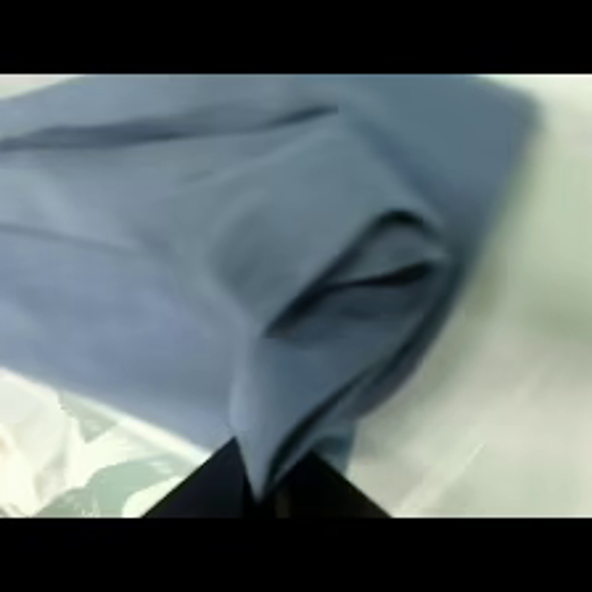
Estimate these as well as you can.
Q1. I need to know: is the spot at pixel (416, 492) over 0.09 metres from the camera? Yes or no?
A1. Yes

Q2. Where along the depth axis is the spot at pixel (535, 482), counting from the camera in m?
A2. Approximately 0.167 metres

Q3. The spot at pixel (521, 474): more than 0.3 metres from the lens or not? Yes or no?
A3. No

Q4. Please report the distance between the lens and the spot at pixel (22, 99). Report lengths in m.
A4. Approximately 0.235 metres

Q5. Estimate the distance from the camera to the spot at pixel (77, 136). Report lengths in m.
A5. Approximately 0.228 metres

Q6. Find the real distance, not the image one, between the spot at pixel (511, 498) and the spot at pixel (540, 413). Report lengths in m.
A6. Approximately 0.035 metres

